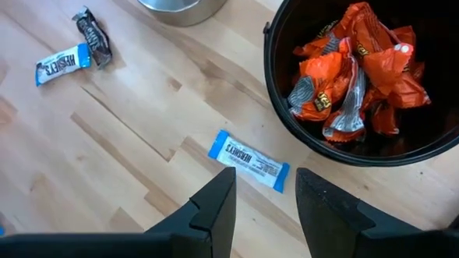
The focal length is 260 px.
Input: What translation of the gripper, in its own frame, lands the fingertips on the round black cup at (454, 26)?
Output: right: 0.139 metres / up: 0.068 metres / forward: 0.104 metres
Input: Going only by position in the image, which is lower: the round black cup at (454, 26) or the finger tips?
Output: the finger tips
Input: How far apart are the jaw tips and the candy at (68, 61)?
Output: about 0.352 metres
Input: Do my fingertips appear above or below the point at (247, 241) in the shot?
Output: above
